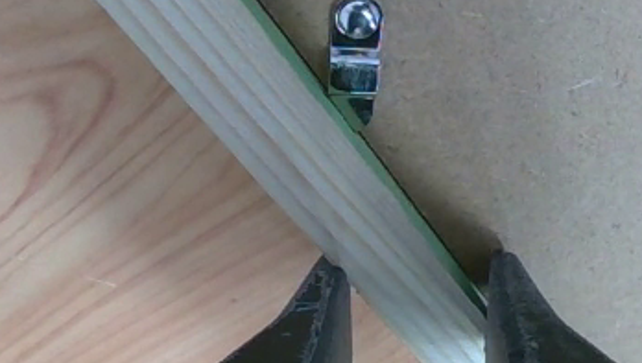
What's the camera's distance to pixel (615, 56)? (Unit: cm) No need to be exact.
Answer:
Approximately 13 cm.
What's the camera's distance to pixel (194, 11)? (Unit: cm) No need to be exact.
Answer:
Approximately 12 cm.
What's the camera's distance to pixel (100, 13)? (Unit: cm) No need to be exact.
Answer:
Approximately 13 cm.
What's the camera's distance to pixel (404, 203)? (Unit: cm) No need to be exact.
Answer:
Approximately 14 cm.
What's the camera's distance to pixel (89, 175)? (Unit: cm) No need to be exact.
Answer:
Approximately 14 cm.
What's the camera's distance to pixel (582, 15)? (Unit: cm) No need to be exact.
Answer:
Approximately 12 cm.
